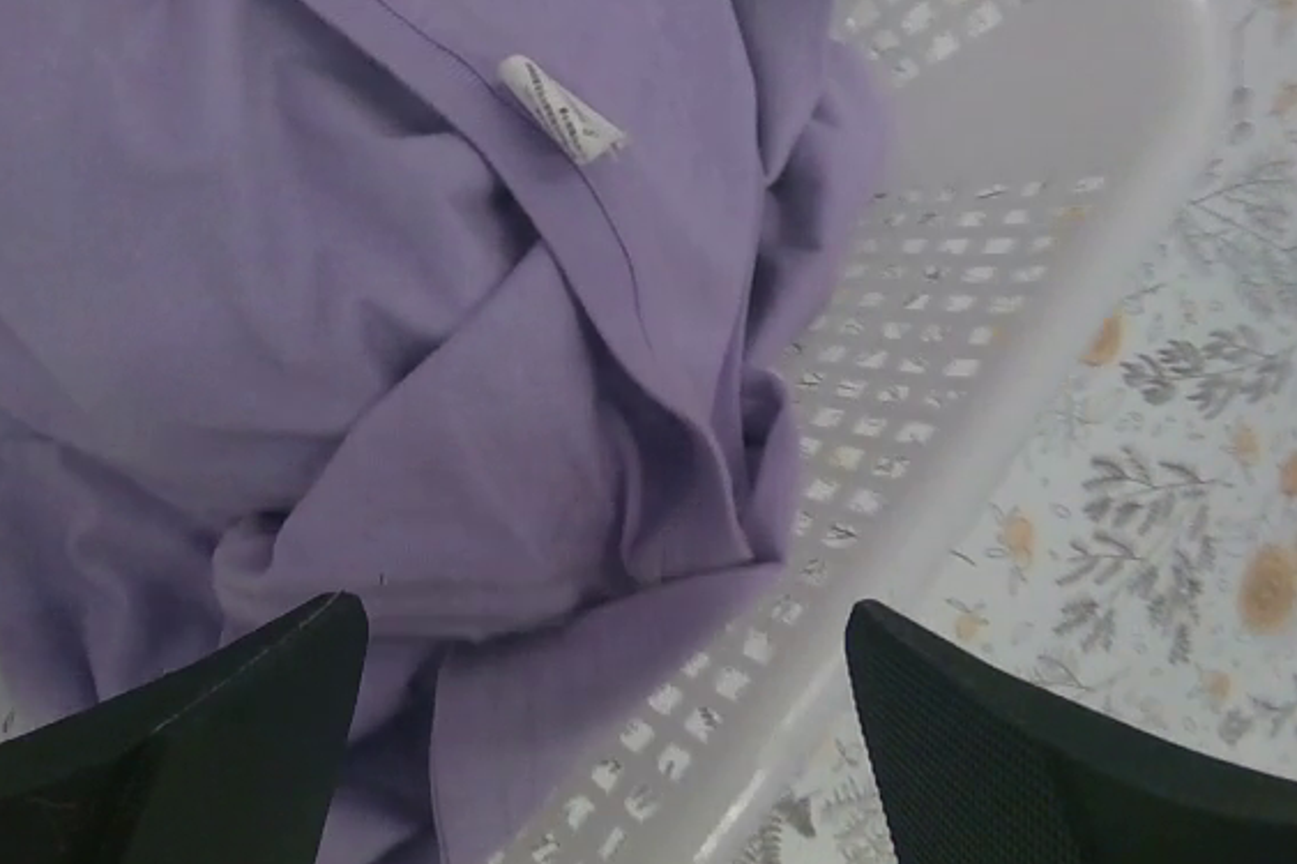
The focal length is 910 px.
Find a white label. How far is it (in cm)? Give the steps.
Position in the image: (586, 134)
Edges: (500, 69), (607, 154)
Span in pixels = sqrt((607 - 500)^2 + (154 - 69)^2) = 137 px
True span ≈ 2.6 cm
Depth = focal length * true span / span in pixels = 910 * 2.6 / 137 = 17.3 cm
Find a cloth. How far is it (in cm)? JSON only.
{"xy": [268, 323], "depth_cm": 16.8}
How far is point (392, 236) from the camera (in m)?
0.174
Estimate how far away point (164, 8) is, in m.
0.164
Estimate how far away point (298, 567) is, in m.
0.172
